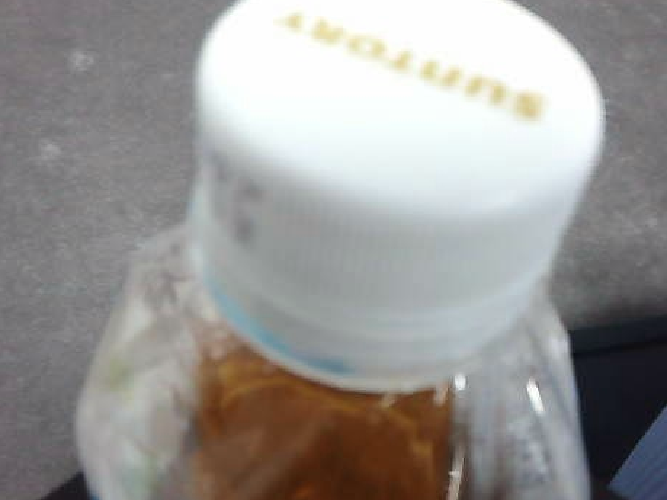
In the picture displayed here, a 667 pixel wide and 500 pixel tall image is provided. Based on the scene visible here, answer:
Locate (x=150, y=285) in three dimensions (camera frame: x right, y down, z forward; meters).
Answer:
(-0.081, 0.016, 0.294)

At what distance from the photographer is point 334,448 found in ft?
0.56

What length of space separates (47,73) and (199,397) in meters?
0.32

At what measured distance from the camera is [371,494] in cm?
10.9

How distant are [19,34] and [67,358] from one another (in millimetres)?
221

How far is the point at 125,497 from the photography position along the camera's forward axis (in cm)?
8.0

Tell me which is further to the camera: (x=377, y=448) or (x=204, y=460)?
(x=377, y=448)

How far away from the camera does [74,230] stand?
312mm

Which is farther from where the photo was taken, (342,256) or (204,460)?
(342,256)

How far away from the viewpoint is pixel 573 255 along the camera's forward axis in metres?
0.32

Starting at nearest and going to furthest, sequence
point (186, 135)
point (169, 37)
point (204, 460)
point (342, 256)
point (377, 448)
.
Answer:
point (204, 460) < point (377, 448) < point (342, 256) < point (186, 135) < point (169, 37)

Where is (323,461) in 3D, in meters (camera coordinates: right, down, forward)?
(-0.002, 0.051, 0.162)

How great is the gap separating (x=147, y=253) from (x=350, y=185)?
10.1 cm

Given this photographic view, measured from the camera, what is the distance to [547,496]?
0.08 m

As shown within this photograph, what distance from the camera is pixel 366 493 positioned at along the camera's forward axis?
0.11 m

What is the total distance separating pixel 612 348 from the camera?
28.9 cm

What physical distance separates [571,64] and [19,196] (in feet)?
1.07

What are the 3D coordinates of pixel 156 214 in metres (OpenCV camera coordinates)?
(-0.087, -0.017, 0.321)

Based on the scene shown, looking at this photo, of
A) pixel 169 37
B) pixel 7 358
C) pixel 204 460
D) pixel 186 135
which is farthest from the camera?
pixel 169 37

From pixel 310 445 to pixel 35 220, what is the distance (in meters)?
0.21

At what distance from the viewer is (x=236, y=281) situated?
302mm

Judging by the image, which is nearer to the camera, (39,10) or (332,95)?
(332,95)
